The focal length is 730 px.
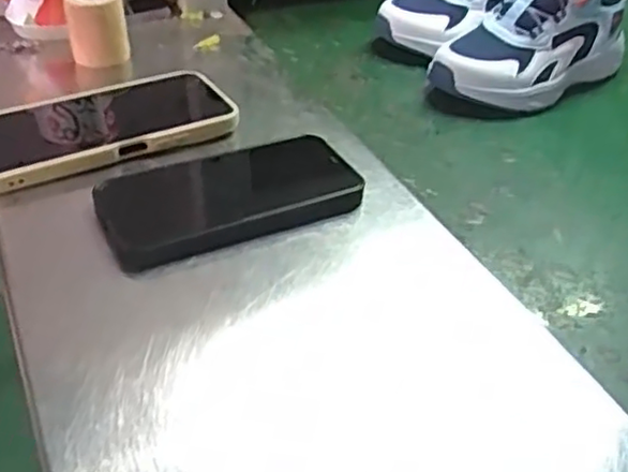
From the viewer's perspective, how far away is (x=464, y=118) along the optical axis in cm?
60.8

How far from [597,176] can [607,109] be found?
4.95 inches

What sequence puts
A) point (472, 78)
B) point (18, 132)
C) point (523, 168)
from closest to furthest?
point (523, 168), point (472, 78), point (18, 132)

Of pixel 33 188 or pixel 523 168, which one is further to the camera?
pixel 523 168

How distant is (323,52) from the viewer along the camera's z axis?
0.715m

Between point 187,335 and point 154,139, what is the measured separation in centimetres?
16.8

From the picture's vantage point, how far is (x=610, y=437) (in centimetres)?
31.6

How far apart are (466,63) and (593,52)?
0.134 metres

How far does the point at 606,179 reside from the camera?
0.534m

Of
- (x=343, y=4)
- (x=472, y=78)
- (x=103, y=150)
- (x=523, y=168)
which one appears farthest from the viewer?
(x=343, y=4)

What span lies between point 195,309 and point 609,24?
19.47 inches

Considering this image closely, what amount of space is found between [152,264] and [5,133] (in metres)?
0.340

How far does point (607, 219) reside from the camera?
1.600ft

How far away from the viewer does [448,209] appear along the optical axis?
50.0 centimetres

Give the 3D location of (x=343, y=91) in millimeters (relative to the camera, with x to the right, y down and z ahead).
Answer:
(25, -122, 620)

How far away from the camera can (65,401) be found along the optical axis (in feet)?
1.056

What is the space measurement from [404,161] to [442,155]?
0.104ft

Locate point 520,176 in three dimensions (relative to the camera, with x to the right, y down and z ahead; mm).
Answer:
(154, -44, 537)

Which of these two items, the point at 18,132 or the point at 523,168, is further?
the point at 18,132

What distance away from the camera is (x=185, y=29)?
660mm

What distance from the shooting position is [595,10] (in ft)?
2.116

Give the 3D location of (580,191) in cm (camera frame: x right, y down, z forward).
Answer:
(19.4, -3.3, 52.3)

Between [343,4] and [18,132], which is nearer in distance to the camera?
[18,132]
